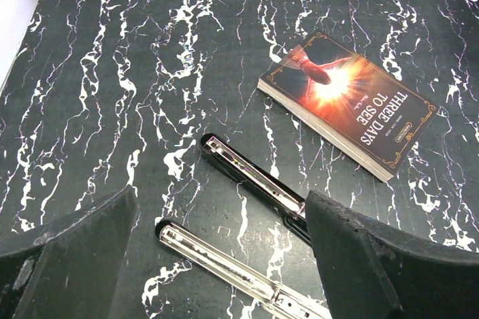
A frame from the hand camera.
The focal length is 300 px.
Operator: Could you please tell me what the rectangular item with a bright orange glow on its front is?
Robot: It is a book.
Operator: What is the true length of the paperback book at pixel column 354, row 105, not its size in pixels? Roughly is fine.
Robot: I'd put the paperback book at pixel column 354, row 105 at 205 mm.
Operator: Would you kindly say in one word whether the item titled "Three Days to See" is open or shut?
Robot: Shut
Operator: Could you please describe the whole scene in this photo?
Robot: A dark surface with white marble-like veins holds a book titled "Three Days to See" near the upper right. Two long, narrow pieces with dark ends and shiny metallic channels lie near the bottom centre. The dark jaws of a gripper show at the lower left and lower right.
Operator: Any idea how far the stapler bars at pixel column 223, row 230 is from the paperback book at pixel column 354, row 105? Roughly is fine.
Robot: 241 mm
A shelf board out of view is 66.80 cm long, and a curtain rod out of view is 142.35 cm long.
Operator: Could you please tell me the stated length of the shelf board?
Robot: The shelf board is 66.80 cm long.
